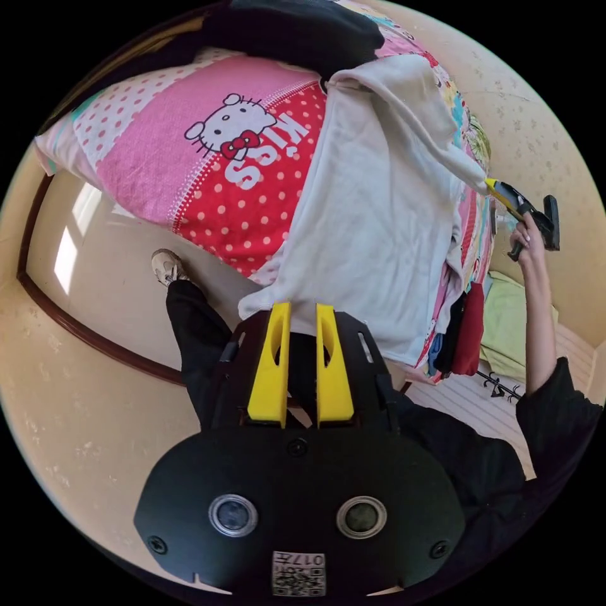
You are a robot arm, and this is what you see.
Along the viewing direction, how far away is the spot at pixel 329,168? It's roughly 0.157 m from the lens.
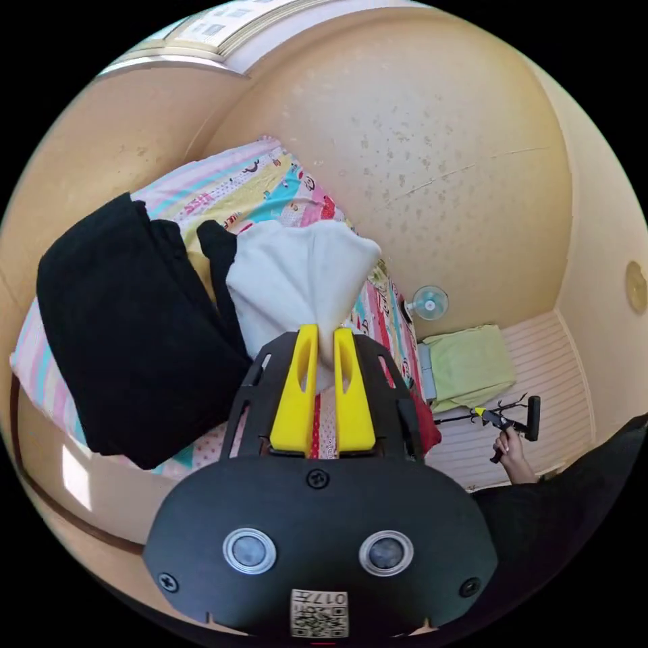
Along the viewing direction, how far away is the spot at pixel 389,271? It's roughly 1.774 m from the lens.
